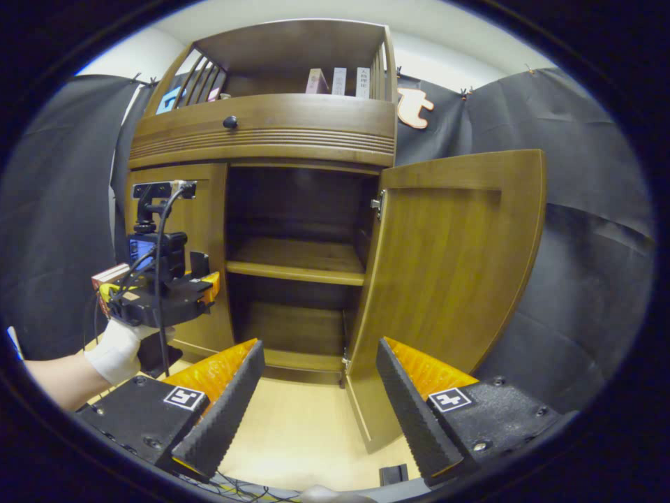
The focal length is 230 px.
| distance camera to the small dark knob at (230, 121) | 0.297 meters |
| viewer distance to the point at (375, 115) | 0.324 meters |
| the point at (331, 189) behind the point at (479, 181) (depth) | 0.596 meters |
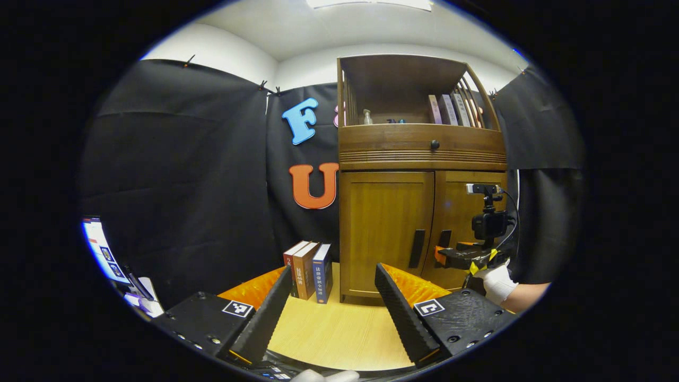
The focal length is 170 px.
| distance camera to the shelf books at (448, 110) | 0.524 meters |
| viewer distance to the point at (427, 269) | 0.440 meters |
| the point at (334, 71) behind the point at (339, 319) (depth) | 0.526 meters |
